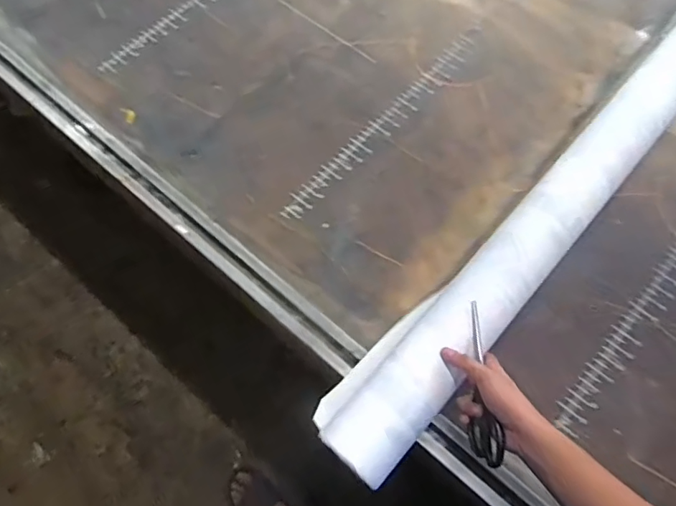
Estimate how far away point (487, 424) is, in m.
0.655
